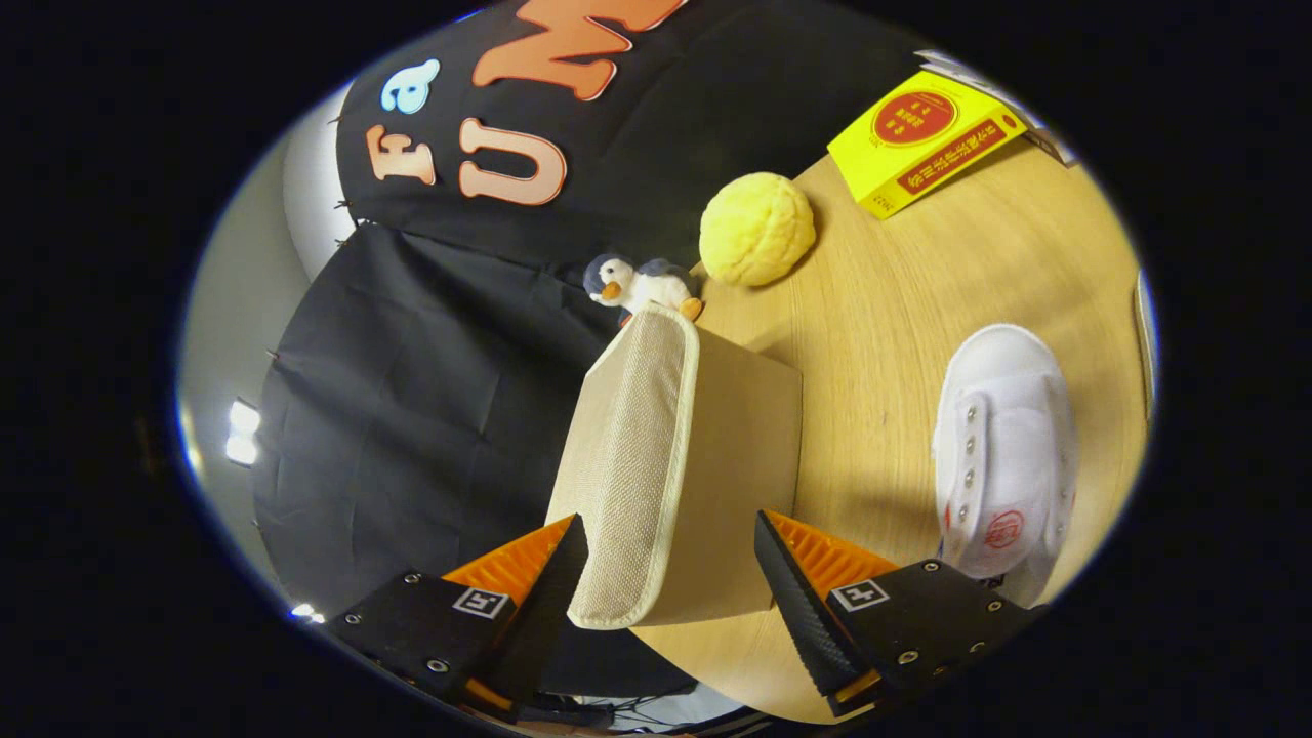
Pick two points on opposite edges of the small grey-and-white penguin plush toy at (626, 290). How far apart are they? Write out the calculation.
Real span ≈ 20.7 cm
Endpoints: (585, 286), (697, 297)
Apparent span = sqrt((697 - 585)^2 + (297 - 286)^2) = 113 px
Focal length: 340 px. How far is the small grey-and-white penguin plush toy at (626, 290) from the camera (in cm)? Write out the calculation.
Depth = focal length * real span / apparent span = 340 * 20.7 / 113 = 62.3 cm
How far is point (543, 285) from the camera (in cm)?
99.9
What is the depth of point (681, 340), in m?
0.249
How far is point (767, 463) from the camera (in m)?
0.259
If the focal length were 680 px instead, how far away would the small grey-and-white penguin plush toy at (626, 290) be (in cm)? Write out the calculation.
Depth = focal length * real span / apparent span = 680 * 20.7 / 113 = 124.6 cm
